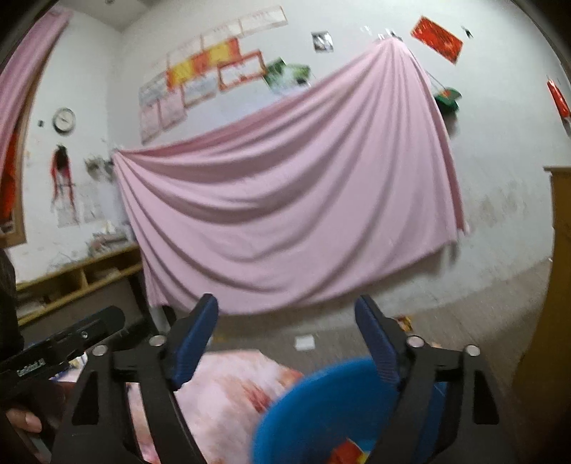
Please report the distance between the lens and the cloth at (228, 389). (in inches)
9.9
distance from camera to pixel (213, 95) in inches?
39.6
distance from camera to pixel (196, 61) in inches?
38.5
